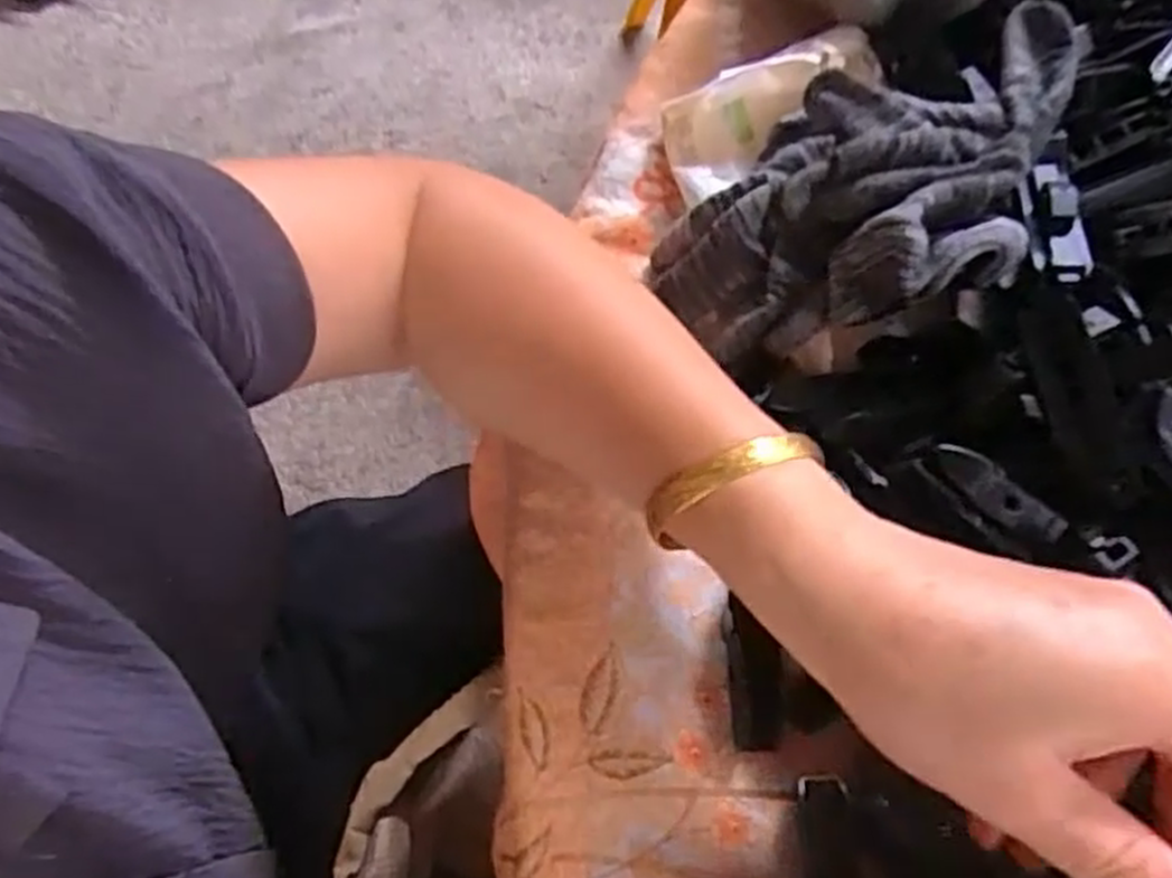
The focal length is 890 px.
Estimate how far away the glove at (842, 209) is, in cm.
33.2
